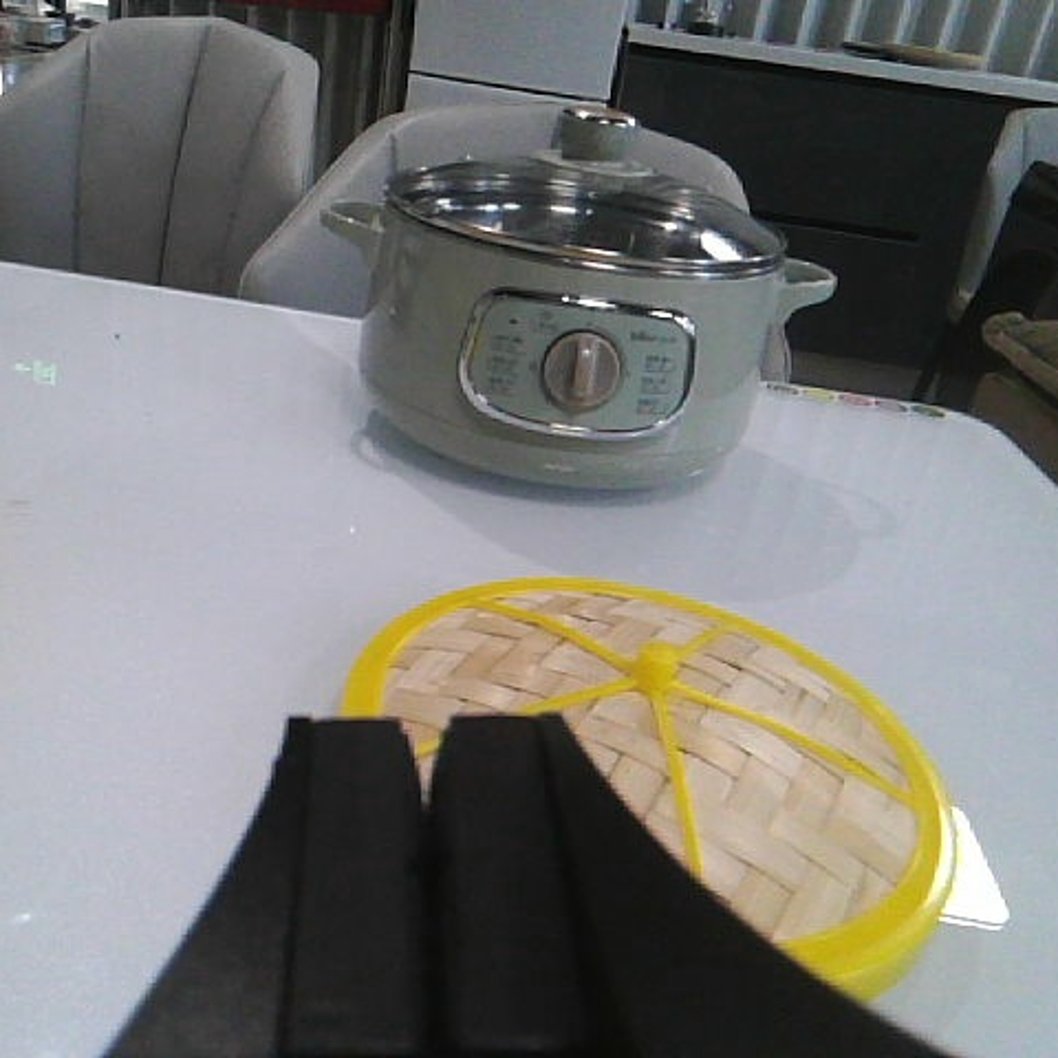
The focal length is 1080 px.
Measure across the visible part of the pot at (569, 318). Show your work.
Real span ≈ 25.0 cm
Edge pixels: (393, 181), (734, 442)
Span in pixels = √((734 − 393)² + (442 − 181)²) = 429 px
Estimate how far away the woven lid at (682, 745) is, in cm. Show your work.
Real span ≈ 21.2 cm
Edge pixels: (412, 610), (948, 879)
Span in pixels = √((948 − 412)² + (879 − 610)²) = 600 px
Depth = focal length × real span ÷ span in pixels = 1080 × 21.2 ÷ 600 = 38.2 cm
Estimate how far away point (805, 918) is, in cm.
31.8
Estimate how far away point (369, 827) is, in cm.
9.5
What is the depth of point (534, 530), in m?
0.579
